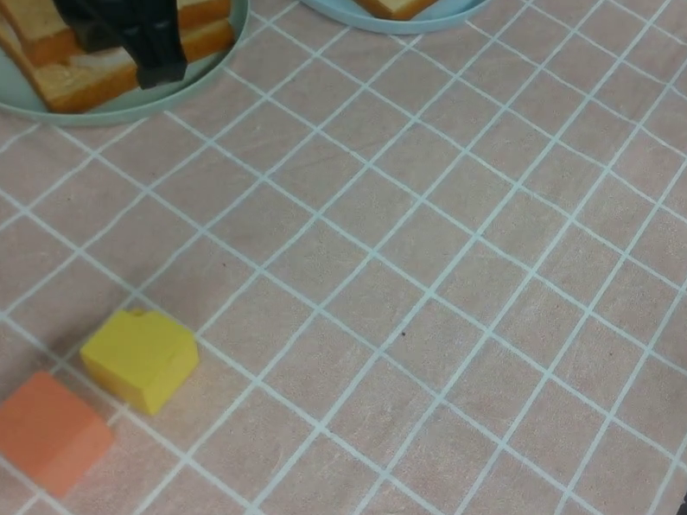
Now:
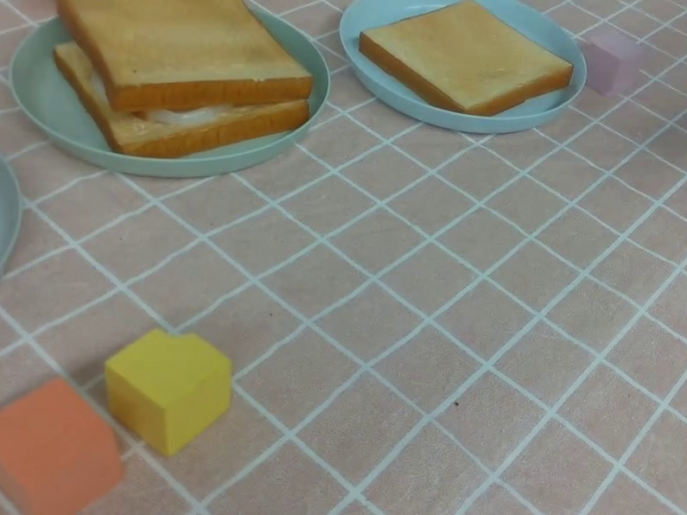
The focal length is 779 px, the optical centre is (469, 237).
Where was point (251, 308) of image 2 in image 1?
[205, 260]
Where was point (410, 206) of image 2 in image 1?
[345, 130]
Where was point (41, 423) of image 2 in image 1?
[34, 420]
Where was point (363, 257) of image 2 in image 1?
[305, 193]
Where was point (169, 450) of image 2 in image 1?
[151, 411]
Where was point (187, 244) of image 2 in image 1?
[133, 198]
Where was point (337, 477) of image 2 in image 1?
[303, 415]
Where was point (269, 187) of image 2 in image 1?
[203, 123]
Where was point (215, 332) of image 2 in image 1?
[175, 288]
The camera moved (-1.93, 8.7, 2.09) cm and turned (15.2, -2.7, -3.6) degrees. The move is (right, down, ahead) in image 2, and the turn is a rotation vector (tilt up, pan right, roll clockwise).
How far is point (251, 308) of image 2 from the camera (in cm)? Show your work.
In image 1: (205, 260)
Lens distortion: small
Without the rotation = (205, 260) rotated by (-15.2, 2.7, 3.6) degrees = (228, 455)
Disparity in y = 455 - 308 = 147 px
Pixels from centre = 455 - 237 = 218 px
Depth = (focal length * move down - pixels from centre * move ahead) / disparity = (779 * 8.7 - 218 * 2.09) / 147 = (6777.3 - 455.62) / 147 = 6321.68 / 147 = 43.0 cm
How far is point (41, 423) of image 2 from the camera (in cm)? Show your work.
In image 1: (34, 420)
Lens distortion: small
Without the rotation = (34, 420) rotated by (-15.2, 2.7, 3.6) degrees = (23, 620)
Disparity in y = 620 - 423 = 197 px
Pixels from centre = 620 - 237 = 383 px
Depth = (focal length * move down - pixels from centre * move ahead) / disparity = (779 * 8.7 - 383 * 2.09) / 197 = (6777.3 - 800.47) / 197 = 5976.83 / 197 = 30.3 cm
